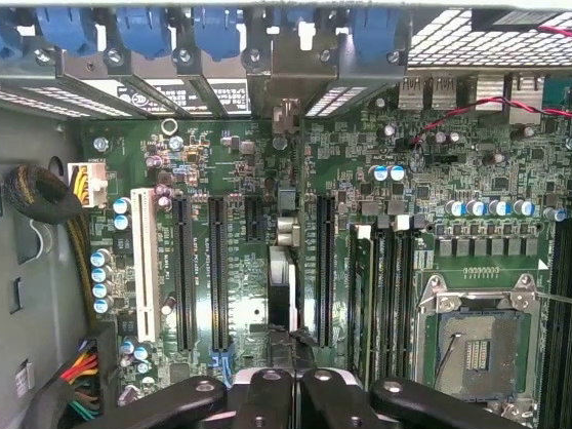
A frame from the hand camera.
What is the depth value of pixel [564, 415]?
Maybe 0.257 m.
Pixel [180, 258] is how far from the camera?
0.231 m from the camera.
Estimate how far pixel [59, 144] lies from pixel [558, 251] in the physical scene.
Best guess: 0.292 m.
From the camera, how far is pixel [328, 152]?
Roughly 0.231 m from the viewpoint.
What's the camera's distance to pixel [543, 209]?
Approximately 0.243 m.
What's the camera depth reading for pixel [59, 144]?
About 0.209 m from the camera.
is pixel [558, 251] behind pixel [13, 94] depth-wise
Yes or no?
yes
